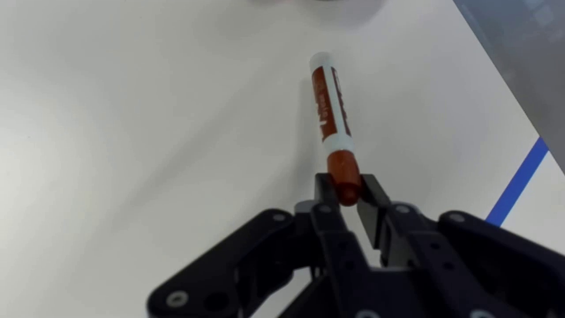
- camera to the point at [534, 213] distance pls
I need it in inches.
- approximately 14.9 in
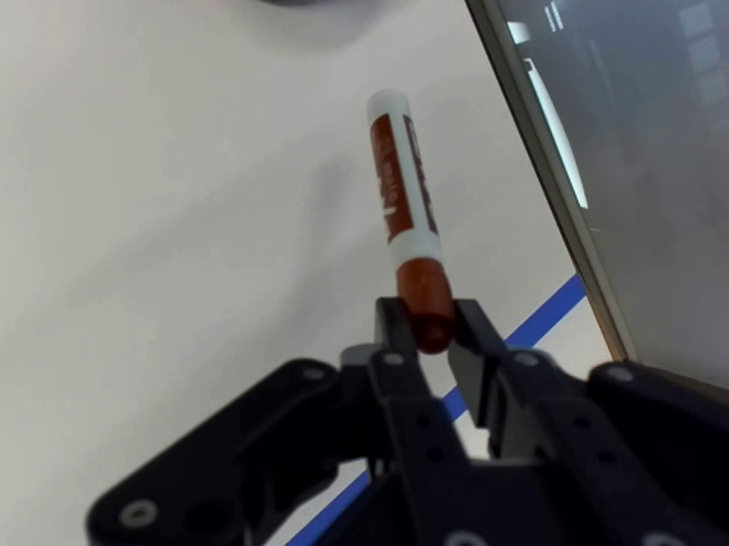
- camera to the point at [675, 129] distance pls
I need it in inches.
- approximately 45.2 in
